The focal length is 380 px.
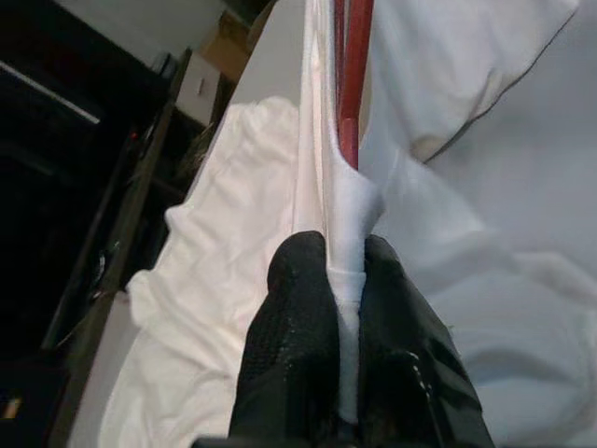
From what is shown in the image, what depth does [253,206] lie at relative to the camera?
19.06 inches

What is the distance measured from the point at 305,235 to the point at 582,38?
284 millimetres

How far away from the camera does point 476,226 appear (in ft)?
0.803

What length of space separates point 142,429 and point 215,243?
237mm

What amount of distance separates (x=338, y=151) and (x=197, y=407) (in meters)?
0.357

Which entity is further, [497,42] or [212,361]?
[212,361]

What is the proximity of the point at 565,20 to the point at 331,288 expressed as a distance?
30.9cm

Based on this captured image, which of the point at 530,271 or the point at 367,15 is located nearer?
the point at 367,15

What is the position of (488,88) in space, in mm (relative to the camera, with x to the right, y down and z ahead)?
(134, -96, 266)

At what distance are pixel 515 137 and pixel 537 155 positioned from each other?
2.3 cm

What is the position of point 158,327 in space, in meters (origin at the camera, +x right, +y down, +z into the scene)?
(-0.182, 0.132, 0.482)

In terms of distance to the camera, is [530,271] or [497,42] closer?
[530,271]

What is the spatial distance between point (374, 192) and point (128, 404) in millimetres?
546

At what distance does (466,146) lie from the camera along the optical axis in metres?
0.278

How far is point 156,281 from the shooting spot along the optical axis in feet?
1.931

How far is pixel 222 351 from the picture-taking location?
1.145ft

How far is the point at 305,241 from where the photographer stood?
77 millimetres

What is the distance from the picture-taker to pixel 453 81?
0.868 feet

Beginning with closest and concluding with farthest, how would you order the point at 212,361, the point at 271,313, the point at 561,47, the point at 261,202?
the point at 271,313 → the point at 561,47 → the point at 212,361 → the point at 261,202

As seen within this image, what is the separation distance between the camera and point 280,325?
61 mm

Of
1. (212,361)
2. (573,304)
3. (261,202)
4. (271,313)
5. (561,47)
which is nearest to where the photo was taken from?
(271,313)

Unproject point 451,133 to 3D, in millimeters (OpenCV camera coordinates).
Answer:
(110, -65, 273)

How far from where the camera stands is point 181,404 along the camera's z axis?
0.383m
